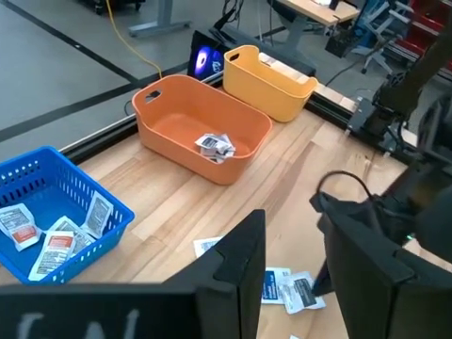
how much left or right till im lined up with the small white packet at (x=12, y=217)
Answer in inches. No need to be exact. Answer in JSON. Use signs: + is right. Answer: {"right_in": -12}
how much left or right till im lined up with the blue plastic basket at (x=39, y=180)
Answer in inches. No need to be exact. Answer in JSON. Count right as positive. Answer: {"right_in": -12}
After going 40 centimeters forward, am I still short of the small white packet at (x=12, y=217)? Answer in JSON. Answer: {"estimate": false}
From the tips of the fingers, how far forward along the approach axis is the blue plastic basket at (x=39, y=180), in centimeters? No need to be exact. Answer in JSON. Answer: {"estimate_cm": 25}
